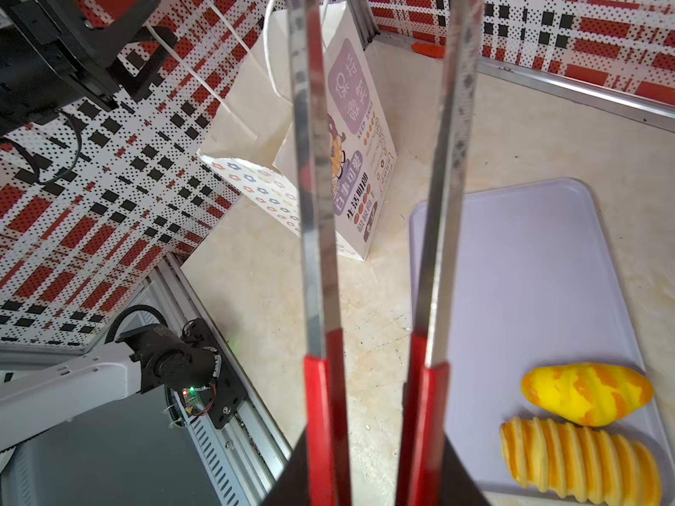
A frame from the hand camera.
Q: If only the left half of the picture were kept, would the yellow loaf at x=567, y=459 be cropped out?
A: yes
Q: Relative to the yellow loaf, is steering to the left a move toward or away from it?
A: away from
